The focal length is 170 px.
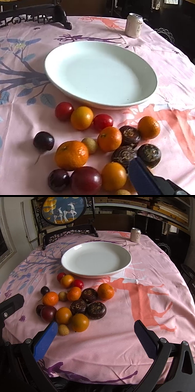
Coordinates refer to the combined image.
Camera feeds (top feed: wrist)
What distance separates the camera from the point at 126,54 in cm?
45.6

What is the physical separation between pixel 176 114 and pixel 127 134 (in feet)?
0.48

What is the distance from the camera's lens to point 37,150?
232 millimetres

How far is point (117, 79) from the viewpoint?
1.291 feet

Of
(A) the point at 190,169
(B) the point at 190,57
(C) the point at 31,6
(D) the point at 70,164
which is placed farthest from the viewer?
(B) the point at 190,57

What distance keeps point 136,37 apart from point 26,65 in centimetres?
44.4

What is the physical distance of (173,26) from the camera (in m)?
1.33

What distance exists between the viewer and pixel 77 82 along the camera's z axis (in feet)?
1.18

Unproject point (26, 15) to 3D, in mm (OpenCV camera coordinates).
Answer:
(-248, -318, 550)

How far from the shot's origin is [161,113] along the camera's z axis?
341mm

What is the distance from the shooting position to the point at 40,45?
18.49 inches

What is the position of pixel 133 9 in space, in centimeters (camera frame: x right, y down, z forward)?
(31.9, -68.9, 121.5)

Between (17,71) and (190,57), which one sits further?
(190,57)

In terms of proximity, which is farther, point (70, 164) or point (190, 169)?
point (190, 169)

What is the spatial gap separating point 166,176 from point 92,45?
368 millimetres

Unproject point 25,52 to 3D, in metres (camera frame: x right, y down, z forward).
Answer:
(-0.197, -0.130, 0.439)

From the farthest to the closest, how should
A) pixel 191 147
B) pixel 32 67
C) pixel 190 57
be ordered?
pixel 190 57 → pixel 32 67 → pixel 191 147

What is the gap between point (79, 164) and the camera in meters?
0.20

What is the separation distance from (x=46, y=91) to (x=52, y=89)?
0.01m

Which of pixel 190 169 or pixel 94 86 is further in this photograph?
pixel 94 86

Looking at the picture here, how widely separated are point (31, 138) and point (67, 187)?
0.318ft

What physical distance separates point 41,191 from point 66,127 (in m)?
0.11

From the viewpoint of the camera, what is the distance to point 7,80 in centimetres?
34.2
